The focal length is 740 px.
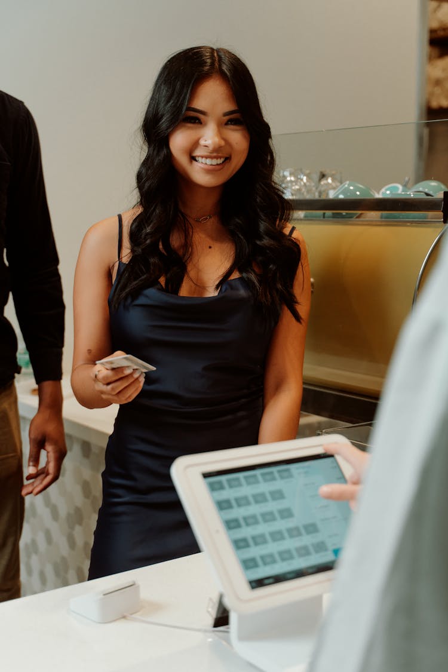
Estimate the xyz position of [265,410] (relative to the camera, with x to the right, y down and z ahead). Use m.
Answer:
(0.10, 0.17, 1.69)

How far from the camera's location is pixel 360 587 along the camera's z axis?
1.01 feet

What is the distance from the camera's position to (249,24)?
3117mm

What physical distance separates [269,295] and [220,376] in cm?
21

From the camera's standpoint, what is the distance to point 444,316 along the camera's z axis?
0.29 metres

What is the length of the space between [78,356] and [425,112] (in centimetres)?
267

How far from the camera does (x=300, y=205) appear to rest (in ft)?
6.39

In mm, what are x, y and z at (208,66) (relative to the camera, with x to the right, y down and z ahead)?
(-34, -577, 1572)

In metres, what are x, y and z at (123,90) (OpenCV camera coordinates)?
(-0.39, -0.96, 2.88)

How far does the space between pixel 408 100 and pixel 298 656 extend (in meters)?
3.33

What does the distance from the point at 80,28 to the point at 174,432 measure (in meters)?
1.87

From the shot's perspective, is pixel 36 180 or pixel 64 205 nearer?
pixel 36 180

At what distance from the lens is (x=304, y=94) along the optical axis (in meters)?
3.37

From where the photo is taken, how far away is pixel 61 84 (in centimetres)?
277

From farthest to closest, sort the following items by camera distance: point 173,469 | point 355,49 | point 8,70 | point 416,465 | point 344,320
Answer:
point 355,49 > point 8,70 > point 344,320 > point 173,469 > point 416,465

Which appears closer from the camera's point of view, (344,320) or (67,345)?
(344,320)

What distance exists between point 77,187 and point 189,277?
1.37 metres

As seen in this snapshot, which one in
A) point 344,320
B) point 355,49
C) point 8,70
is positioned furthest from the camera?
point 355,49

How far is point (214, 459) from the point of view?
2.65ft

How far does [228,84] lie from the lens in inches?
62.1

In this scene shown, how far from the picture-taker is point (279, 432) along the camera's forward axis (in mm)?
1652

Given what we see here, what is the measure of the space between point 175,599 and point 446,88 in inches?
128

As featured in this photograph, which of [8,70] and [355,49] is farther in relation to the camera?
[355,49]
